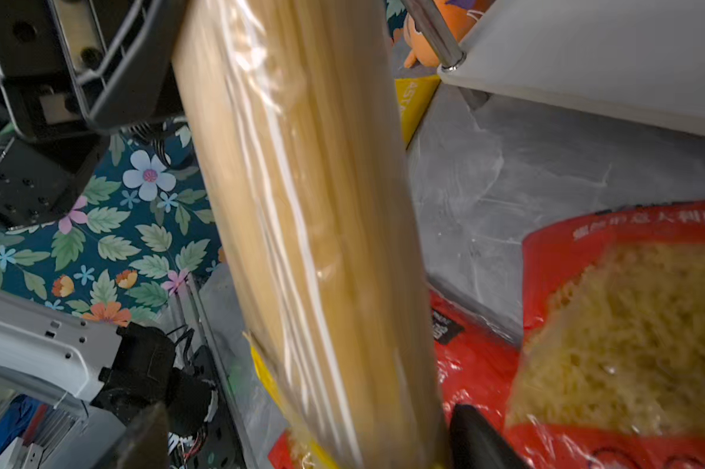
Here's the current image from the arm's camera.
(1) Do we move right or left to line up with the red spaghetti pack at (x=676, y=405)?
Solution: Pretty sure it's right.
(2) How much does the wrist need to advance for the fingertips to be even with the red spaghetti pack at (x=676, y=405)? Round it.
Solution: 5 cm more.
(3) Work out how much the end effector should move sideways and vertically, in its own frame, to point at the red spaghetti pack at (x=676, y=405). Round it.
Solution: You'd move 16 cm to the right and 6 cm down.
